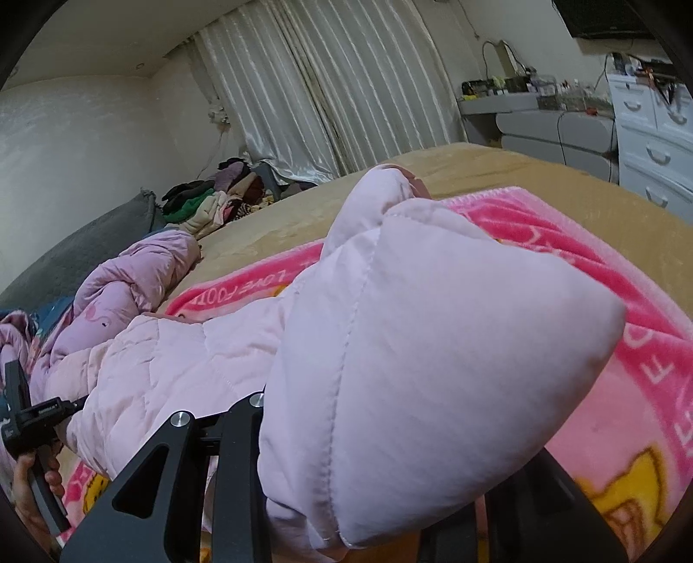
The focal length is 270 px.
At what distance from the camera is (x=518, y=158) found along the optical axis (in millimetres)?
695

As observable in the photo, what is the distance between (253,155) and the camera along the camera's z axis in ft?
7.690

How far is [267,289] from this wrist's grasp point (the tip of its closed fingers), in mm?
452

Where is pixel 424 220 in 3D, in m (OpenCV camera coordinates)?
(0.025, -0.021, 0.080)

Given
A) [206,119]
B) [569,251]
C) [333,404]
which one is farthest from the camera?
[206,119]

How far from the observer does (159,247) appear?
3.026ft

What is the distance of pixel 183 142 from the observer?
2234 millimetres

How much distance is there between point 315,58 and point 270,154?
3.541 ft

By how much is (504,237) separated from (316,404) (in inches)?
15.47

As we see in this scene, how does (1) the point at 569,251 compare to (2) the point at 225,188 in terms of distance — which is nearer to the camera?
(1) the point at 569,251

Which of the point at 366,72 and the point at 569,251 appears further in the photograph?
the point at 366,72

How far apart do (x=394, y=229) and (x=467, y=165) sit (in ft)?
2.993

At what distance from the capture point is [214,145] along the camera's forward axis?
2.268 metres

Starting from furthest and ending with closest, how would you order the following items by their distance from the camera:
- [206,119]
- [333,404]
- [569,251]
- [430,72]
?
[206,119] → [430,72] → [569,251] → [333,404]

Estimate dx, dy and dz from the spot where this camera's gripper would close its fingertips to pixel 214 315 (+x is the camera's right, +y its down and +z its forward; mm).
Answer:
(-296, 32, 420)

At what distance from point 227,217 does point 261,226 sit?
0.803m

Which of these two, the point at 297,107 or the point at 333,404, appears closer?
the point at 333,404

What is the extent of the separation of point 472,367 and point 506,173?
2.606 feet

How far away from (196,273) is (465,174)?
108.1 cm

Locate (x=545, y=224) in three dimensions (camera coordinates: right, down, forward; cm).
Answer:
(32.1, -9.8, 32.9)

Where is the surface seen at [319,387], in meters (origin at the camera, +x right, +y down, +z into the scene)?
(-0.007, 0.026, 0.065)

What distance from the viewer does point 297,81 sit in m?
1.891

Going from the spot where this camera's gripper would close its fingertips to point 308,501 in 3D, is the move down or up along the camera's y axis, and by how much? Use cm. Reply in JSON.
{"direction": "down", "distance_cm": 1.8}

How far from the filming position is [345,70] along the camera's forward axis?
1.864m

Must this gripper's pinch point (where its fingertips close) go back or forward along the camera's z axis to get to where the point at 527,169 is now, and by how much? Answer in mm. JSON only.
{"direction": "forward", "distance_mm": 451}

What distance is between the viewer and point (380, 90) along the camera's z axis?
1.983 meters

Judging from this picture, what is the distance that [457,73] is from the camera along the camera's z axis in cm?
183.0
